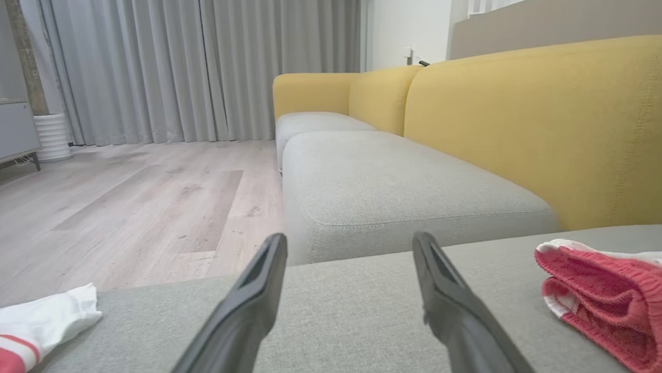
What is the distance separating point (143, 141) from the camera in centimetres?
340.7

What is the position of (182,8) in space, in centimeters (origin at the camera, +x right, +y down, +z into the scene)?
(-139.4, -167.1, 317.5)

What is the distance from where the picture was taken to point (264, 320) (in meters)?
0.077

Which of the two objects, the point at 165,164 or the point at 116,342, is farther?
the point at 165,164

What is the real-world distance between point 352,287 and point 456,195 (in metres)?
0.424

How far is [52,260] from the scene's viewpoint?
1.119 metres

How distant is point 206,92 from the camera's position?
3.394 meters

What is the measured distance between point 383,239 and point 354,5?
3.480m

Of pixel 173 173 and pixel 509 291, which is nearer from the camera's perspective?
pixel 509 291

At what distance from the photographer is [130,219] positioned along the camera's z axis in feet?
4.773

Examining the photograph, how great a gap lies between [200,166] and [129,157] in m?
0.788

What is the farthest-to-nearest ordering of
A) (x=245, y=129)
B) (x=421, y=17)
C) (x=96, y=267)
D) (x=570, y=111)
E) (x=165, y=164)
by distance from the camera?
1. (x=245, y=129)
2. (x=165, y=164)
3. (x=421, y=17)
4. (x=96, y=267)
5. (x=570, y=111)

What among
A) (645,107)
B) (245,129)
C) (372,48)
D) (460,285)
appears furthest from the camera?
(245,129)

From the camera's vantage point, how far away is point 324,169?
830 mm

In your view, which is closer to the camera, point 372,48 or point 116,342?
point 116,342

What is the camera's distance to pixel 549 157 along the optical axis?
0.716 m

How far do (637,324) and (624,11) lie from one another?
1.058 m

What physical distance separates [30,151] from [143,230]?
161.4 cm

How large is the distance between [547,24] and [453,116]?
1.470 feet

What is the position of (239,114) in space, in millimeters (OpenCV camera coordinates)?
(-964, -758, 3498)

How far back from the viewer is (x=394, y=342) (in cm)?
22.3

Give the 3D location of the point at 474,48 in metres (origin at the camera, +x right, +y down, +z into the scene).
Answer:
(0.690, -0.660, 1.539)

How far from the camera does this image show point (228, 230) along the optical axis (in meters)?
1.336
